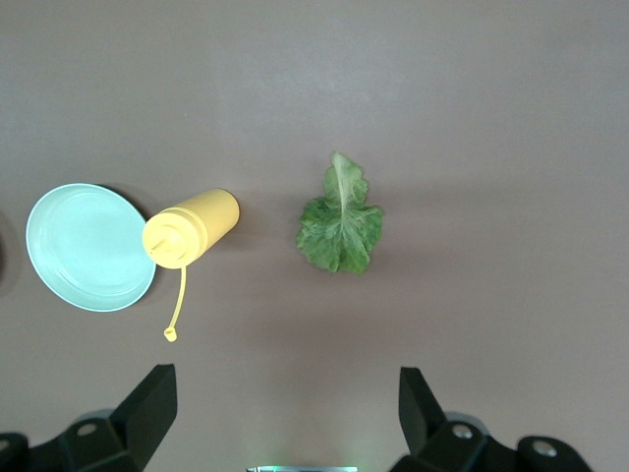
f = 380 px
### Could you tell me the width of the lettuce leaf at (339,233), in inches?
around 4.4 inches

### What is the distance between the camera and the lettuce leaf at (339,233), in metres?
around 0.537 metres

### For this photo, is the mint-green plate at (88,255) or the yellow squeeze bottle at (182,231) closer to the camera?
the yellow squeeze bottle

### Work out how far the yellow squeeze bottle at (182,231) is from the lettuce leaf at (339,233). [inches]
around 8.8 inches

